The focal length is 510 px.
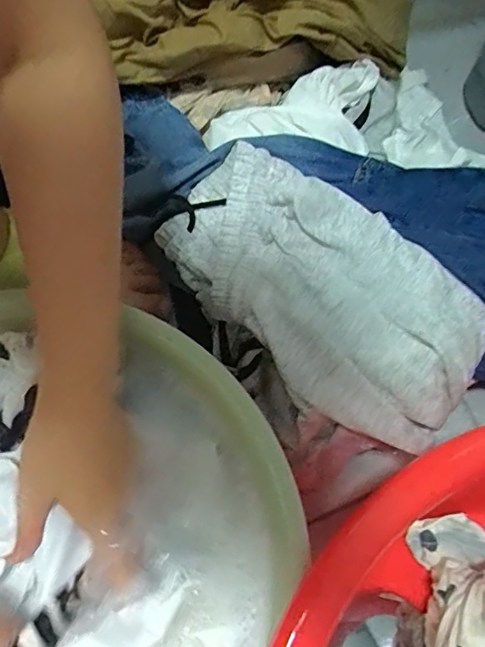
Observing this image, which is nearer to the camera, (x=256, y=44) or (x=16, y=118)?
(x=16, y=118)

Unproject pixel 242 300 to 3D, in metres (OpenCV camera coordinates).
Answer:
(0.000, -0.018, 0.403)

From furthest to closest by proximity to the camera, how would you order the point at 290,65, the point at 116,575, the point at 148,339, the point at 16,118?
the point at 290,65, the point at 148,339, the point at 116,575, the point at 16,118

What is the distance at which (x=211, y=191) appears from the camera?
0.45 metres

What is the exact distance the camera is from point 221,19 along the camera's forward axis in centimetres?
45.7

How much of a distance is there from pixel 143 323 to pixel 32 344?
8.6cm

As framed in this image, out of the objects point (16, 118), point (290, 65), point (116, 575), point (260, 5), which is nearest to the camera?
point (16, 118)

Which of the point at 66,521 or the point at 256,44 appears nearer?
the point at 66,521

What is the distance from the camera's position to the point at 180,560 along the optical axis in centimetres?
35.3

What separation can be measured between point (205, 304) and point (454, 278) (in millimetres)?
212

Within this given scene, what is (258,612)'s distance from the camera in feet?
1.13

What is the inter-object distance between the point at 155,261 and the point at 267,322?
177 mm

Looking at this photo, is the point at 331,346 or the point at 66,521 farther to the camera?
the point at 331,346

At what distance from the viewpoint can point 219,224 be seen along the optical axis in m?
0.44

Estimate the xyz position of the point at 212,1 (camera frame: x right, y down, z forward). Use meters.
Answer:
(-0.027, -0.286, 0.455)

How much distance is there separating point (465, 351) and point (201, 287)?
23.0 cm

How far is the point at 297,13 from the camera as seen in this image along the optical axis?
456mm

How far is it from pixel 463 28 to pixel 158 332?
1.629 ft

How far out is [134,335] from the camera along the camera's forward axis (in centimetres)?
38.6

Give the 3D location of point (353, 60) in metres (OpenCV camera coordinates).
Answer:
(0.106, -0.250, 0.485)

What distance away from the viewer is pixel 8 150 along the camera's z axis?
0.29m

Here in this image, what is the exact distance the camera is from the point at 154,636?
33.2 cm

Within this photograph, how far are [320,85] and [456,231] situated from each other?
0.19 meters
